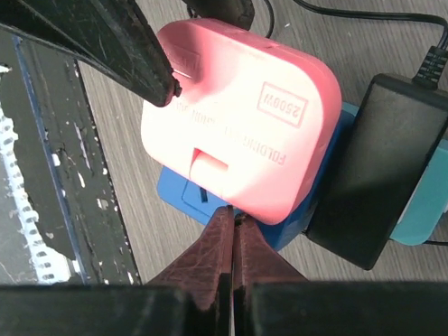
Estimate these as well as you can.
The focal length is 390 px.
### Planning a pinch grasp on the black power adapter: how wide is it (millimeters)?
approx. 29 mm

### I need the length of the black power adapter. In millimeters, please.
approx. 77 mm

